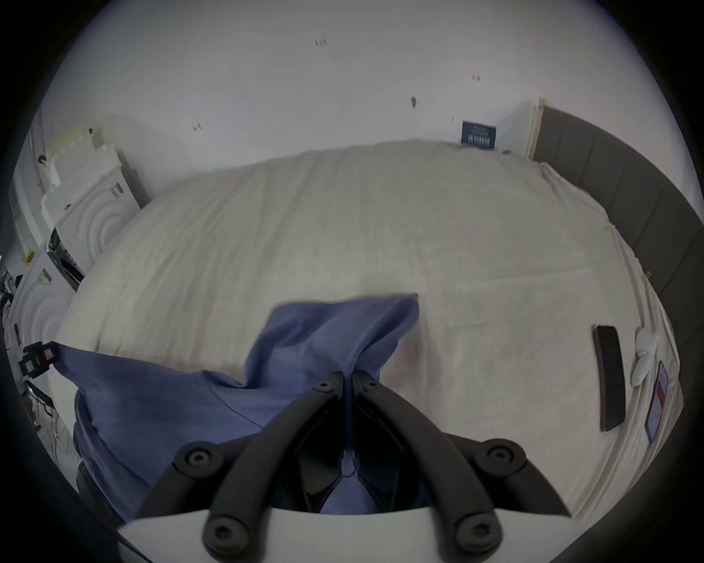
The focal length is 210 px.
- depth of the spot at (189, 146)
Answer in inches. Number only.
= 27.2
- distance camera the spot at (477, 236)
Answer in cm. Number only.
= 28.8
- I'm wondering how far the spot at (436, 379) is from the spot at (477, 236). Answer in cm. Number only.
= 23.2
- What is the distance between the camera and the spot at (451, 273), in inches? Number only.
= 9.8
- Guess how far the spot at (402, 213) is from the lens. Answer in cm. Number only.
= 34.0
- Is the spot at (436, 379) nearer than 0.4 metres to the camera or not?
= yep
